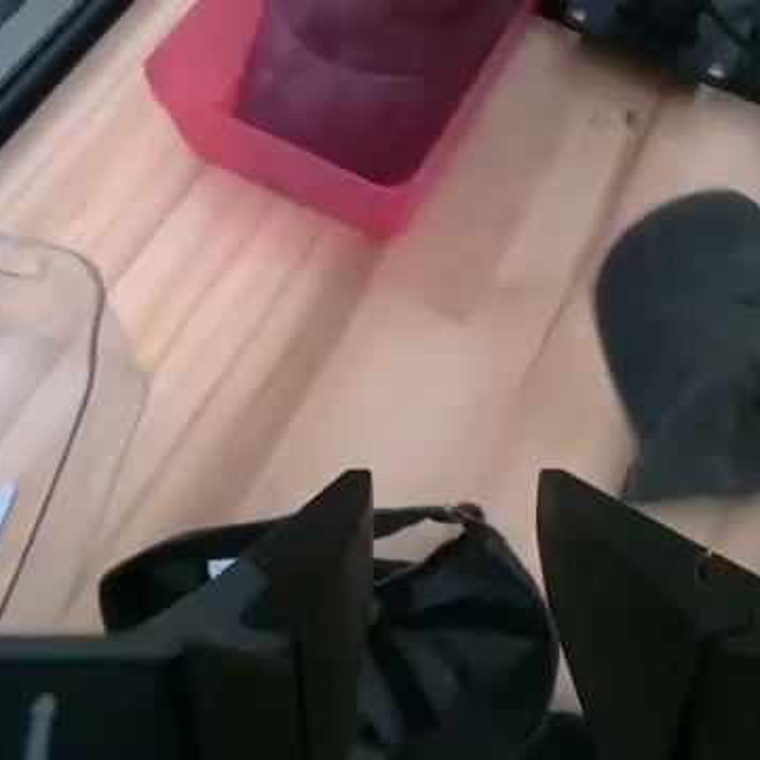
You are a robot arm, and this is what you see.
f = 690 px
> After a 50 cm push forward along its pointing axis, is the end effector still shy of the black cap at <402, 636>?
No.
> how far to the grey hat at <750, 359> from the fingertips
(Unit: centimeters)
Approx. 30.0 cm.
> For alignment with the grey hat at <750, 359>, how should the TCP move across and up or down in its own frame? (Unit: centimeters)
Right by 17.3 cm, then down by 5.2 cm.
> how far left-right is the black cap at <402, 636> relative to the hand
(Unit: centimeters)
Left by 0.8 cm.
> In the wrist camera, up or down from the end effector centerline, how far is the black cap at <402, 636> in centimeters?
Down by 18.9 cm.
